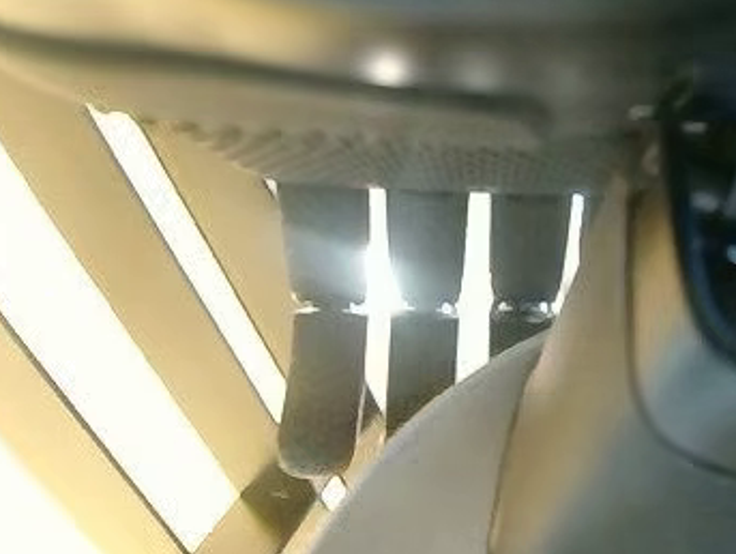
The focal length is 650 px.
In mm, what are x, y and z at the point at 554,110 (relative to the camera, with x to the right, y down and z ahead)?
(16, -14, 57)

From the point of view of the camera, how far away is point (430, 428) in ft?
0.35

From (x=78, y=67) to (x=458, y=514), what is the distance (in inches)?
2.93

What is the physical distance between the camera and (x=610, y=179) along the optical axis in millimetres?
65

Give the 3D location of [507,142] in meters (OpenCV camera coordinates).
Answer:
(0.013, -0.013, 0.065)

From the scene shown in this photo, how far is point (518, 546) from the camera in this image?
6.7 centimetres

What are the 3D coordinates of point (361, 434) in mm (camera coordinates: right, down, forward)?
(-2, 30, 123)

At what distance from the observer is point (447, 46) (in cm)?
5.4

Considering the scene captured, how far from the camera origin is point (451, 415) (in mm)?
106

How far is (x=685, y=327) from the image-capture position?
0.04 metres

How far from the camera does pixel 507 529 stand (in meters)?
0.07

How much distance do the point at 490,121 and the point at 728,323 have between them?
29mm

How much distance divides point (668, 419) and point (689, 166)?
19 millimetres

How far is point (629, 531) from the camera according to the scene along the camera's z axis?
0.179 feet

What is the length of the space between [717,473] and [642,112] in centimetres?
3.1

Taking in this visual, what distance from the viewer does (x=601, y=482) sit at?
54 mm

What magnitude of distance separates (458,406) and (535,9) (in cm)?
7.0
